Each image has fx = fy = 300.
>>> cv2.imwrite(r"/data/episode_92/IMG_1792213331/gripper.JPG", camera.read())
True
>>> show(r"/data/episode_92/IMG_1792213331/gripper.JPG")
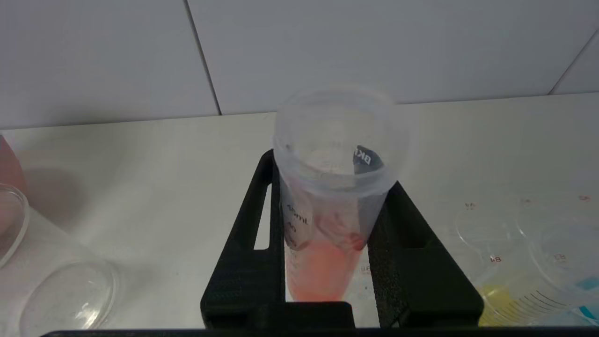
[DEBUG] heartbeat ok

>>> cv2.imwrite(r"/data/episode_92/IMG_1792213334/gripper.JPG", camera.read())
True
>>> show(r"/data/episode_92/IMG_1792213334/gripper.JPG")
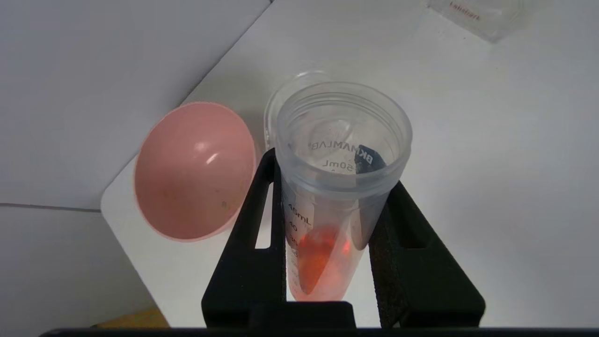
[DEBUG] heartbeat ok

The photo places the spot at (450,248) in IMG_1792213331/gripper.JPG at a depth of 25.5 cm.
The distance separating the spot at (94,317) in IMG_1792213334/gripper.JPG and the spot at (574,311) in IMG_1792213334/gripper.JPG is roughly 86.4 cm.
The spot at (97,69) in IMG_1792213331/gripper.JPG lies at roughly 31.4 cm from the camera.
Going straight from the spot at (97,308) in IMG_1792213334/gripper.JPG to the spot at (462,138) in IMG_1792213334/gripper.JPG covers 79.9 cm.
